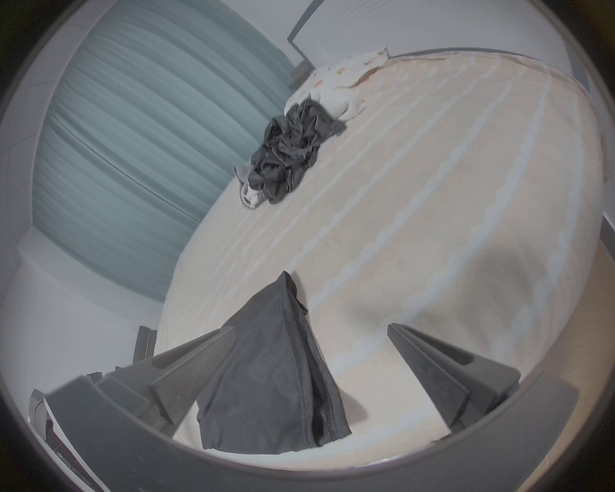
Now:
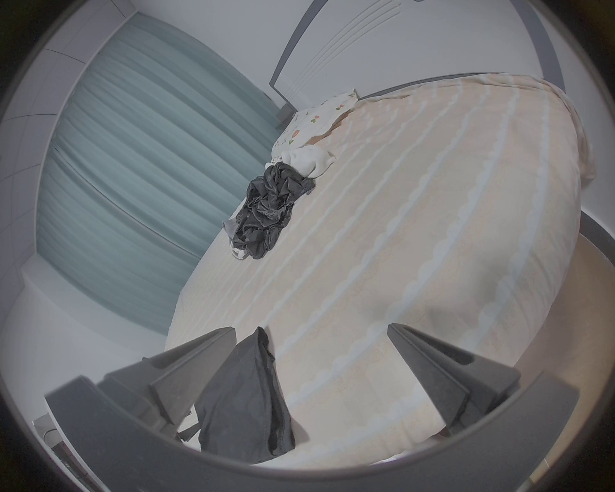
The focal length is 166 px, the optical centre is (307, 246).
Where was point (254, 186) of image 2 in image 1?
[276, 123]
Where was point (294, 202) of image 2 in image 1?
[320, 144]
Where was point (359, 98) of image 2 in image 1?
[390, 57]
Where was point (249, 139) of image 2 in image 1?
[260, 96]
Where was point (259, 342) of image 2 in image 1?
[287, 288]
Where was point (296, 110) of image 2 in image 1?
[314, 67]
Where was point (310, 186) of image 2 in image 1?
[340, 128]
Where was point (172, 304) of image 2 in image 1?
[171, 270]
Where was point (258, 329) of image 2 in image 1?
[284, 273]
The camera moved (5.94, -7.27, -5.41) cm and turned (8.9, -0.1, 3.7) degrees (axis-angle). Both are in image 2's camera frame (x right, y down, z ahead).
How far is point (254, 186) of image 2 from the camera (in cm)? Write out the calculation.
Match in image 1: (276, 123)
Lens distortion: too large to triangulate
Estimated depth ≈ 46.6 cm
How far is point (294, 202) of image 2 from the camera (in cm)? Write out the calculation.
Match in image 1: (320, 144)
Lens distortion: too large to triangulate
Estimated depth ≈ 49.2 cm
